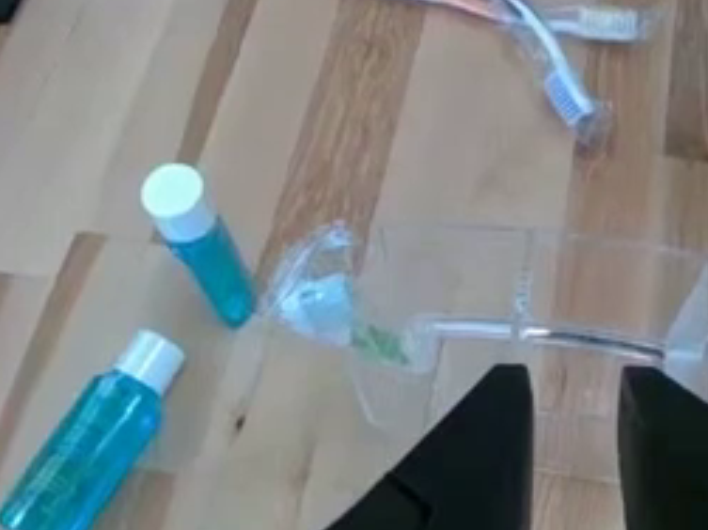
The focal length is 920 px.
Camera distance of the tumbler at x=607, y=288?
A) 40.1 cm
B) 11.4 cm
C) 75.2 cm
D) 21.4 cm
A)
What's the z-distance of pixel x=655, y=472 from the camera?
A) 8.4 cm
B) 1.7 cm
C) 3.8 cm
A)
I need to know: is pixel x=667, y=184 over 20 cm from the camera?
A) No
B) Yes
B)
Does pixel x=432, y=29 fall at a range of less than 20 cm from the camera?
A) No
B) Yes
A)
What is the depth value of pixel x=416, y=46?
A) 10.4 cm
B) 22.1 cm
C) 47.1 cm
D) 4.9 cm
C)
